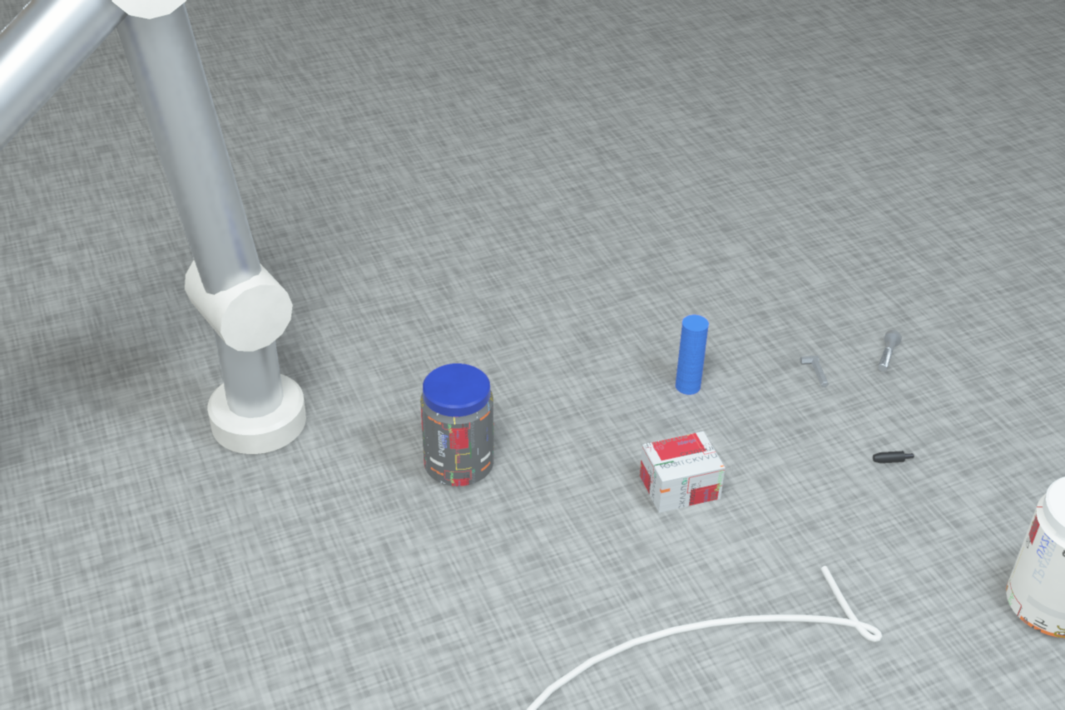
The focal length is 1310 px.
### Could you check if the hex key at (816, 367) is closer to the camera than 330 cm?
Yes.

### Determine the distance from the jar at (458, 424) to the box at (681, 471). Reply in plain English.
Measured in 3D, the distance from the jar at (458, 424) to the box at (681, 471) is 22 cm.

### Along the viewing direction, how far away is pixel (675, 490)? Reply in plain English.
The camera sees pixel (675, 490) at a depth of 128 cm.

### If you measured from the camera, how much farther would pixel (233, 154) be than the box at (681, 471)? Reply in plain English.
The range offset of pixel (233, 154) beyond the box at (681, 471) is 52 cm.

### distance camera pixel (1032, 502)
Reply in plain English.
Pixel (1032, 502) is at a depth of 131 cm.

